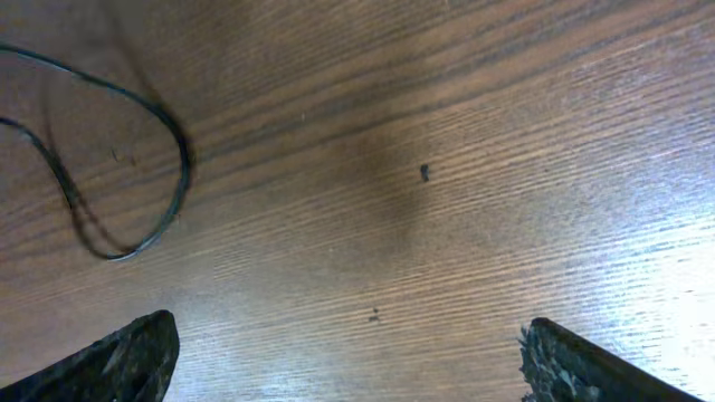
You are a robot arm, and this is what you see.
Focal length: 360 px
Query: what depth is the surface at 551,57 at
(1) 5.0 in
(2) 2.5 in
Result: 1
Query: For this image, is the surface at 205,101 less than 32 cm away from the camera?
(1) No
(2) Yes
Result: 2
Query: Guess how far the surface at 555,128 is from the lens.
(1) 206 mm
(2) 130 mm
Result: 2
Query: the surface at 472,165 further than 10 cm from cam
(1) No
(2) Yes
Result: 2
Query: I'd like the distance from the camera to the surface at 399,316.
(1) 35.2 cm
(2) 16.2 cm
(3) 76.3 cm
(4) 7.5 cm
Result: 2
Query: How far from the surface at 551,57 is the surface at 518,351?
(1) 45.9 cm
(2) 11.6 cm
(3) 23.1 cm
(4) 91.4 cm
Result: 2
